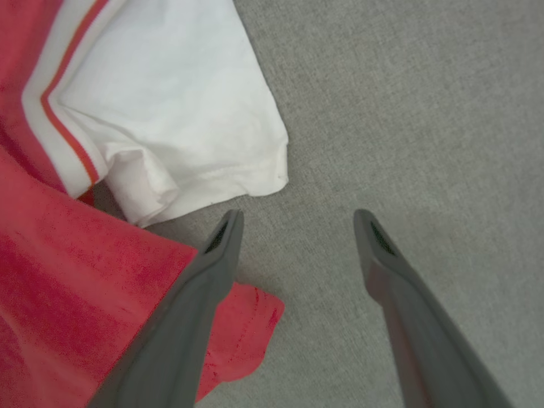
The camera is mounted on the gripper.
Prompt: The spot at 252,188 vs the spot at 96,215, which is nearer the lens?
A. the spot at 96,215
B. the spot at 252,188
Response: A

Prompt: I'd like the distance from the camera to the spot at 471,69.
A. 1417 millimeters
B. 312 millimeters
C. 146 millimeters
D. 665 millimeters
Response: C

Prompt: Which is closer: the spot at 14,199, the spot at 261,240?
A. the spot at 261,240
B. the spot at 14,199
Response: B

Prompt: Am I right that the spot at 480,201 is closer to the camera than the spot at 521,368, or not?
A. No
B. Yes
Response: B

